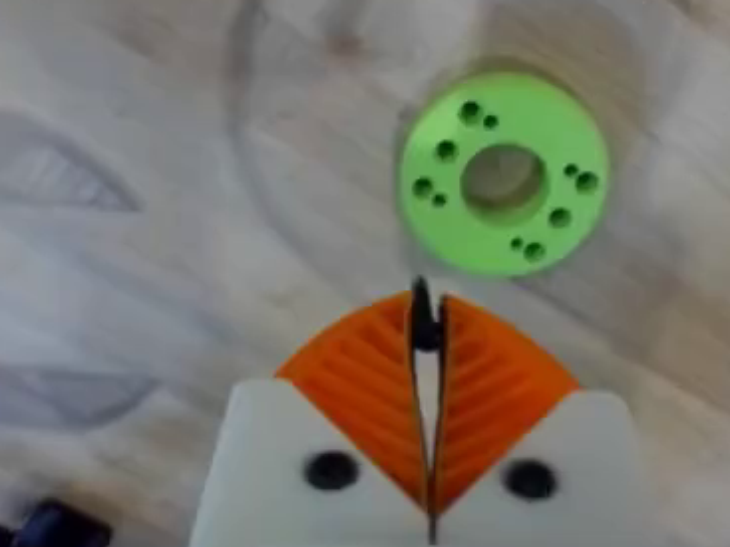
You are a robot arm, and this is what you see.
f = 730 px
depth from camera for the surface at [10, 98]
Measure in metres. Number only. 0.330
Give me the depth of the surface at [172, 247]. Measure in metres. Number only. 0.357
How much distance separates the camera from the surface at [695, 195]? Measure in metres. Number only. 0.321
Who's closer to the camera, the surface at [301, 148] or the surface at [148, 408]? surface at [301, 148]
